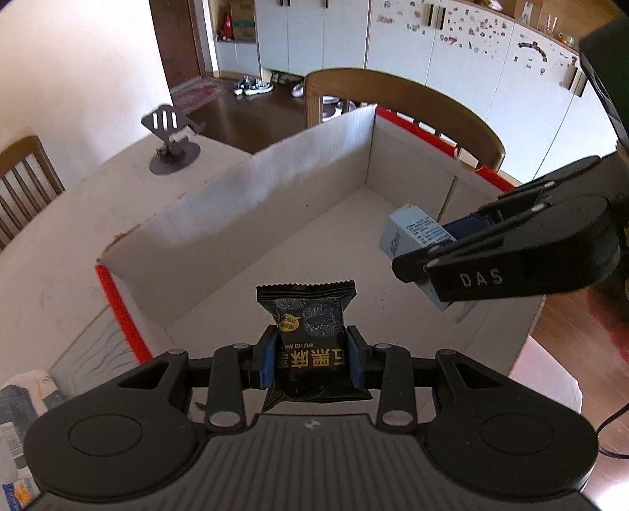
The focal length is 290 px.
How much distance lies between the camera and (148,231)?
0.172 meters

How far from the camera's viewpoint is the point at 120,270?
0.554 ft

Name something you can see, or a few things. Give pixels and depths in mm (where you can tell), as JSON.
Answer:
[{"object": "black snack packet", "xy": [309, 318], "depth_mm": 139}, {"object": "dark phone stand", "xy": [171, 141], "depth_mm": 337}, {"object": "blue carton", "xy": [409, 231], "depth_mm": 184}, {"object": "open cardboard box", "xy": [252, 204], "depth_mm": 233}, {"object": "light table", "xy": [59, 219]}]

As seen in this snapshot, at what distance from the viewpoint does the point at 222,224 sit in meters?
0.222

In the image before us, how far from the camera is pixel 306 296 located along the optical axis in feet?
0.497

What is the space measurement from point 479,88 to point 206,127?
1784 mm

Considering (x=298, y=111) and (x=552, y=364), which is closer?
(x=552, y=364)

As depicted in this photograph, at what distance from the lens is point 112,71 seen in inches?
28.03

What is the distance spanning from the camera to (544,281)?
7.4 centimetres

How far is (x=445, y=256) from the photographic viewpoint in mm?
124

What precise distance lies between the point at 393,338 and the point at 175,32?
10.070 ft

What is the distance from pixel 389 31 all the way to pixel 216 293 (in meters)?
1.797

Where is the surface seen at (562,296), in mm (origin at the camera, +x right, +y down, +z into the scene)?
(1286, 173, 1095)

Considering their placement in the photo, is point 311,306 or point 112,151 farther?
point 112,151

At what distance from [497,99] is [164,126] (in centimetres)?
163.7

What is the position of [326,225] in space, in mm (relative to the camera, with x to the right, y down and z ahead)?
(15, -39, 309)

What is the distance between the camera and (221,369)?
84mm

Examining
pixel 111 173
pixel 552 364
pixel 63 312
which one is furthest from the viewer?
pixel 111 173
